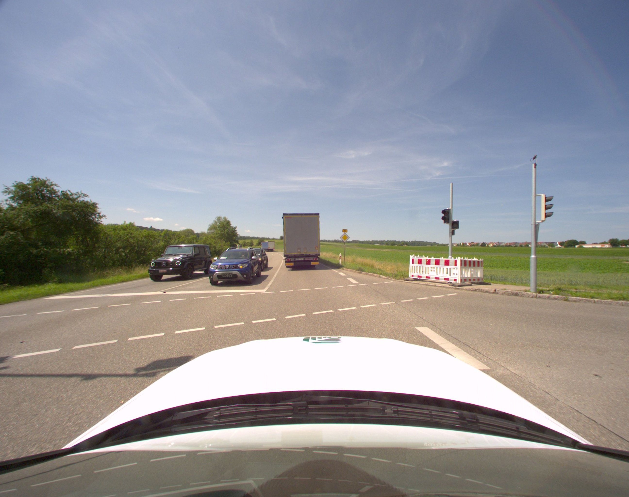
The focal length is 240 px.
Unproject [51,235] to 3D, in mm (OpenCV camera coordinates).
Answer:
(-19226, -852, 16927)

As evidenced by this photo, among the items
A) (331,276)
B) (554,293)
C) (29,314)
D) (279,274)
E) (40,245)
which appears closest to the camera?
(29,314)

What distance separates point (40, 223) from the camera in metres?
16.2

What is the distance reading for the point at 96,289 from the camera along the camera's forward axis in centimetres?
1023

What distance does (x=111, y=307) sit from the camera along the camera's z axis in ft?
22.0

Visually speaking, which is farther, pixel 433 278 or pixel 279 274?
pixel 279 274

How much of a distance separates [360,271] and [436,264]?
15.7 ft

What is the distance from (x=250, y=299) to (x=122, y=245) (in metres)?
23.8

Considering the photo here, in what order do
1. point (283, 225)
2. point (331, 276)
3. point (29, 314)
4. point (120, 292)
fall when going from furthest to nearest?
point (283, 225)
point (331, 276)
point (120, 292)
point (29, 314)

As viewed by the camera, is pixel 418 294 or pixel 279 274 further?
pixel 279 274

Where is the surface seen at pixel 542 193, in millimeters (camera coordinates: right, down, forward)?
(7490, -1755, 7864)

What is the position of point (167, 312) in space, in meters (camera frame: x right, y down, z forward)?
(-3.73, 1.60, 5.80)

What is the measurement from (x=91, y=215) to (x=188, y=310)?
2124 centimetres

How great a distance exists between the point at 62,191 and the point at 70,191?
3.55 feet

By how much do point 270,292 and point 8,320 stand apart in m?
6.36

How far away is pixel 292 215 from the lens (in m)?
15.9

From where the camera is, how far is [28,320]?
551 centimetres

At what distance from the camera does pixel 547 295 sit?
7.16 m

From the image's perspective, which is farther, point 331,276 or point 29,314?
point 331,276

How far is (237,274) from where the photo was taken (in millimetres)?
9898

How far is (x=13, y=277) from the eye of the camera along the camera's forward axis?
15630 mm

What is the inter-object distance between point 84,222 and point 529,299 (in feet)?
90.8

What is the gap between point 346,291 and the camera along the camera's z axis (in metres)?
8.43
